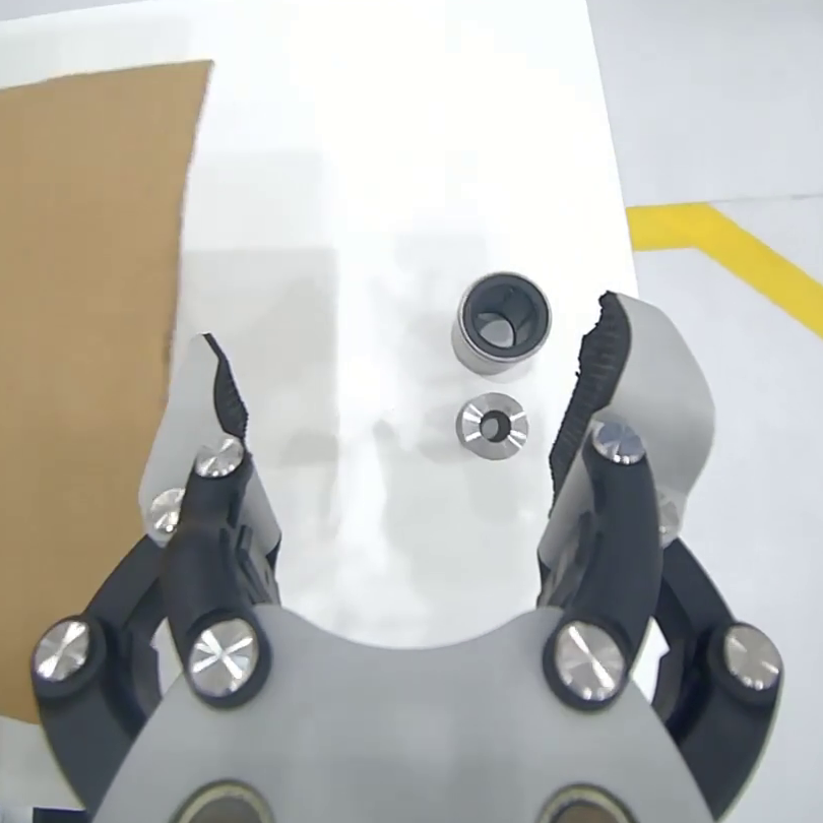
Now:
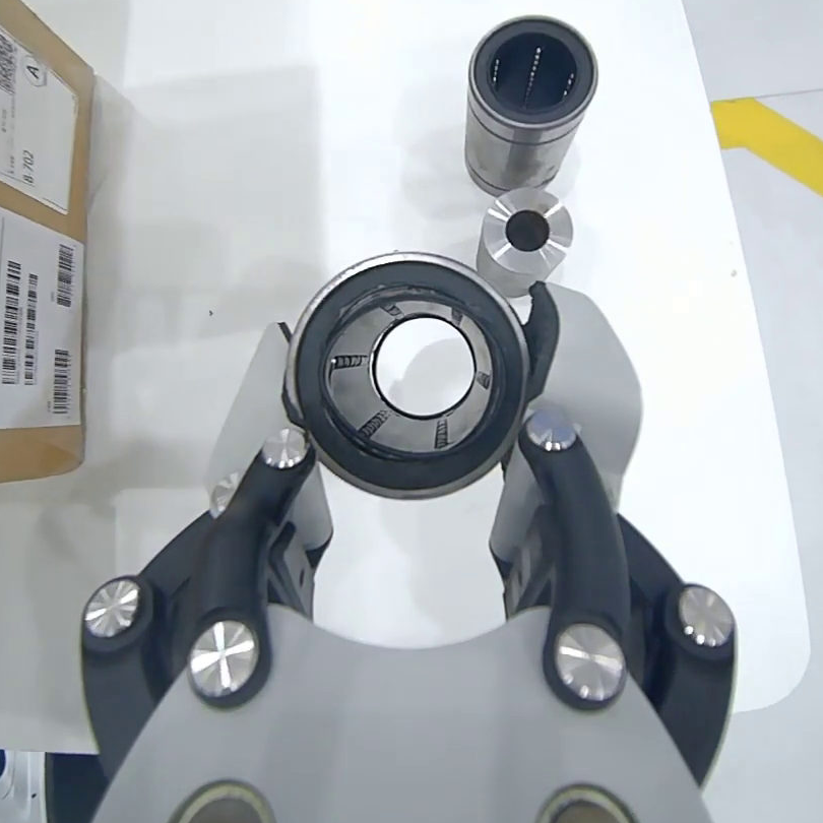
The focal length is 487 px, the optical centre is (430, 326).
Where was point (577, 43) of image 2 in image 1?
[538, 295]
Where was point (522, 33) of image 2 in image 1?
[500, 284]
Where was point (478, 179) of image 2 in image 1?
[460, 359]
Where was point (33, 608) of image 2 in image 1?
hidden
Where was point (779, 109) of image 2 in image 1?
[728, 213]
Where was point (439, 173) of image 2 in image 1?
[430, 348]
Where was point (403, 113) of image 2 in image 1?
[405, 296]
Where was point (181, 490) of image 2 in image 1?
hidden
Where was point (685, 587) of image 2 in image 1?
on the gripper
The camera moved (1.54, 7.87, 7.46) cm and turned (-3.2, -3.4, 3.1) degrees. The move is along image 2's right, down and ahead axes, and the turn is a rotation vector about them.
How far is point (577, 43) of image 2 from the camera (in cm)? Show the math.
Match in image 1: (538, 295)
Lens distortion: too large to triangulate
Depth by eye ≈ 19.1 cm
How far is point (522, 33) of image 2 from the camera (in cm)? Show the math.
Match in image 1: (500, 284)
Lens distortion: too large to triangulate
Depth by eye ≈ 19.4 cm
